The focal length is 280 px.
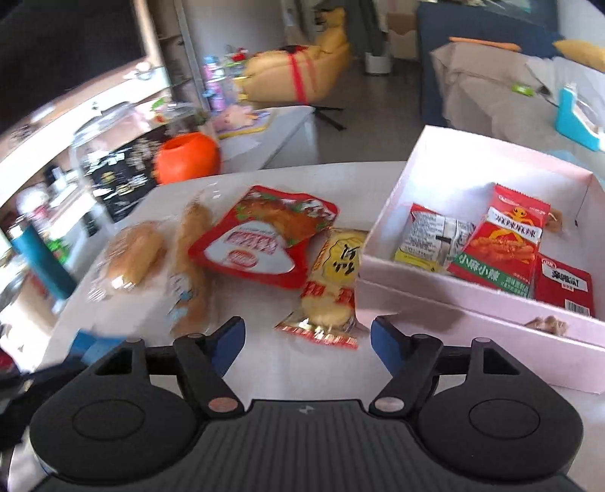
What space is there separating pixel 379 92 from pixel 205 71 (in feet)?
6.179

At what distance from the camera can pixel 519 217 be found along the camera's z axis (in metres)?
0.190

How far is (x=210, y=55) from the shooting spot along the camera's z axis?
2.491 m

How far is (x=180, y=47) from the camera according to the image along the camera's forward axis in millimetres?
1890

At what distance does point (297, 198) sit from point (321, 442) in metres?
0.244

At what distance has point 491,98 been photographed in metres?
0.812

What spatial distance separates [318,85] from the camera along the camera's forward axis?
1512 millimetres

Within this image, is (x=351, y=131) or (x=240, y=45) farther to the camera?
(x=240, y=45)

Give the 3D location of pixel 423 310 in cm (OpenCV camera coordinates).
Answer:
(6.0, 2.9, 13.3)

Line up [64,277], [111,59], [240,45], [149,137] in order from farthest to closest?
[240,45]
[111,59]
[149,137]
[64,277]

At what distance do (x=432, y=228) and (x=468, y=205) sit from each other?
0.232ft

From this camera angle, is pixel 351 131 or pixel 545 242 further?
pixel 351 131

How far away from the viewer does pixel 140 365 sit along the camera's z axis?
6.4cm

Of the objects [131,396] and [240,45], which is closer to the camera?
[131,396]

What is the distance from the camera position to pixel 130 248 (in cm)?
22.7

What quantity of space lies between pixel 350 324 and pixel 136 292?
19.7 centimetres

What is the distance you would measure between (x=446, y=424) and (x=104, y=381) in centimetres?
8.1

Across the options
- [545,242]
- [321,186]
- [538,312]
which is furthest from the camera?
[321,186]

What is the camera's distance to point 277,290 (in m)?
0.210

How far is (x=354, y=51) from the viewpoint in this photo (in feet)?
4.494

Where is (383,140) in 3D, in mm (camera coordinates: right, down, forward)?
(484, -701, 1612)

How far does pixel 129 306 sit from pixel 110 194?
0.500m

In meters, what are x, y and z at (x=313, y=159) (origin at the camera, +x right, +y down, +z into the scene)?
(0.027, -0.350, 1.016)
